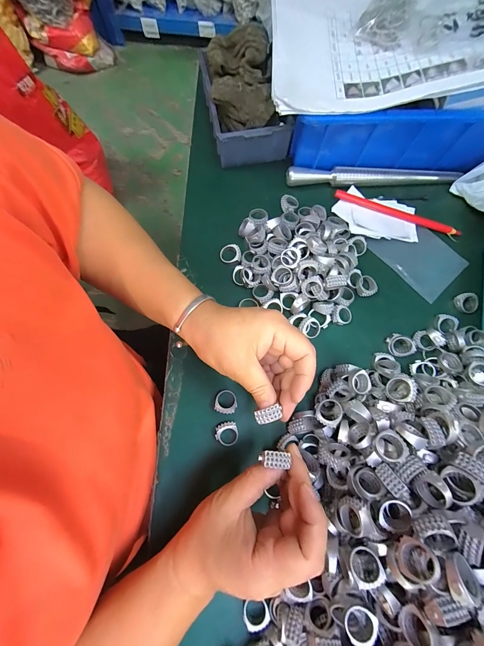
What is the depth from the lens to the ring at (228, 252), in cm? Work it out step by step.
Edge pixels: (219, 253), (241, 253)
True span parallel to the image plane: about 2.7 cm
Span in the image = 241 - 219 = 22 px
Focal length: about 270 px
Distance from the camera = focal length * true span / span in the image = 270 * 2.7 / 22 = 33.1 cm
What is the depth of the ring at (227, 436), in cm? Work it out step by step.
Edge pixels: (226, 421), (226, 446)
True span parallel to the image plane: about 2.6 cm
Span in the image = 446 - 421 = 25 px
Distance from the camera = focal length * true span / span in the image = 270 * 2.6 / 25 = 28.1 cm
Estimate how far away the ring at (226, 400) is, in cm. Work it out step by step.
Edge pixels: (225, 389), (225, 414)
True span parallel to the image plane: about 2.6 cm
Span in the image = 414 - 389 = 25 px
Distance from the camera = focal length * true span / span in the image = 270 * 2.6 / 25 = 28.1 cm
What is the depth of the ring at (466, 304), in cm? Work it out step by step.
Edge pixels: (453, 303), (479, 303)
True span parallel to the image plane: about 3.0 cm
Span in the image = 479 - 453 = 26 px
Distance from the camera = focal length * true span / span in the image = 270 * 3.0 / 26 = 31.2 cm
